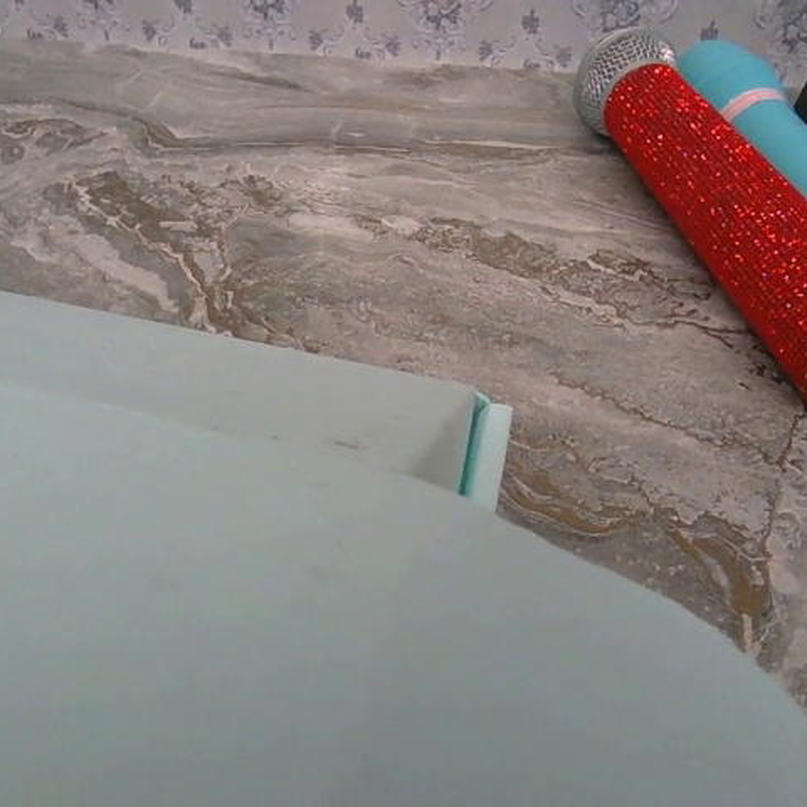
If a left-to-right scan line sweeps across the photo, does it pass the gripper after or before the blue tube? Before
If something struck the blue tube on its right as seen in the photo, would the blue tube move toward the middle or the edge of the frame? The middle
